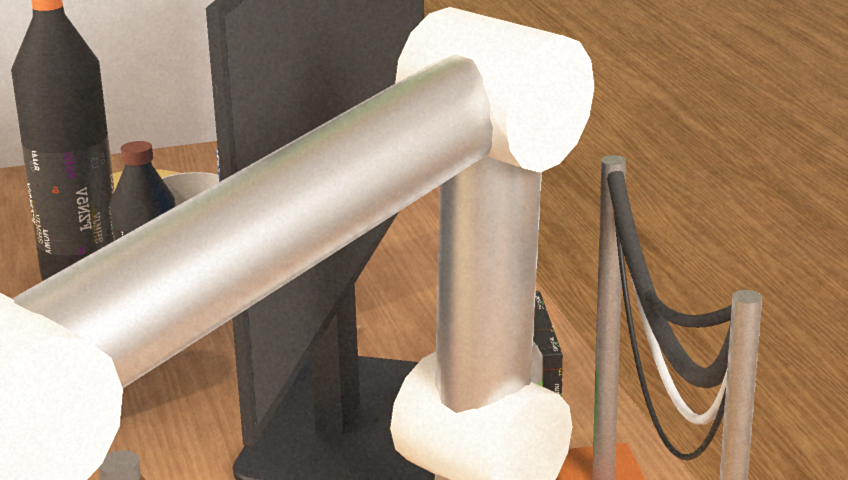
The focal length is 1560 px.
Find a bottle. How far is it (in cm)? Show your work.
Pixel: (63, 139)
Endpoints: (21, 142), (107, 130)
Span in the image = sqrt((107 - 21)^2 + (142 - 130)^2) = 87 px
Real span ≈ 8.7 cm
Depth = focal length * real span / span in the image = 1560 * 8.7 / 87 = 156.0 cm
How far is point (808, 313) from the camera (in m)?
3.000
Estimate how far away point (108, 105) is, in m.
1.957
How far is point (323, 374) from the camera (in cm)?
133.9
